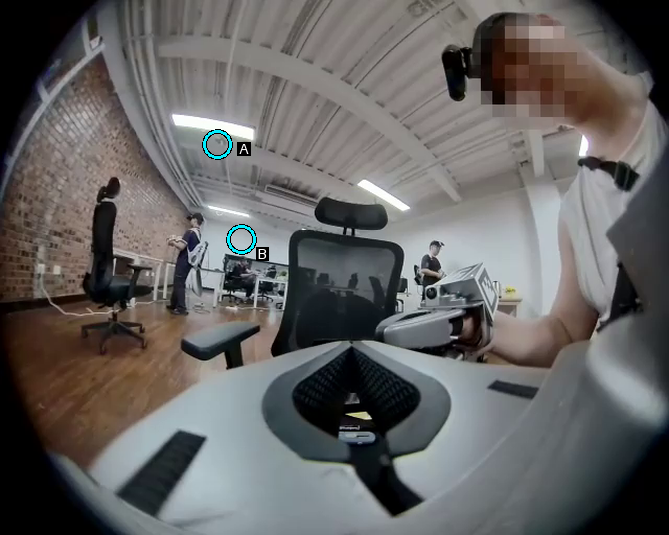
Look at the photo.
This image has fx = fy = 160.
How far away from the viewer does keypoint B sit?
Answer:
roughly 4.02 m
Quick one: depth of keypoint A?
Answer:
roughly 1.79 m
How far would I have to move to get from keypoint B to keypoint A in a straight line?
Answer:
roughly 2.72 m
